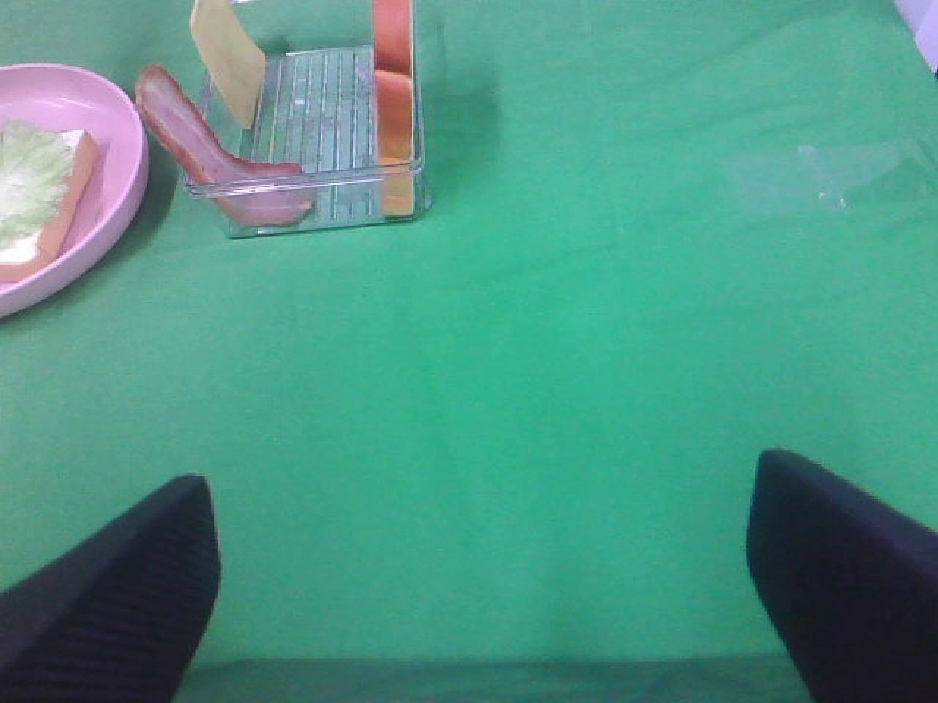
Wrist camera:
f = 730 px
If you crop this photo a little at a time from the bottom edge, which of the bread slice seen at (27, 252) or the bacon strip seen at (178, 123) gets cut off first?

the bread slice

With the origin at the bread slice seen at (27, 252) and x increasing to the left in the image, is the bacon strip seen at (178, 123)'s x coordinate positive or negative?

negative

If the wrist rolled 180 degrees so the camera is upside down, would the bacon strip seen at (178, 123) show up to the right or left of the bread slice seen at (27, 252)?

left

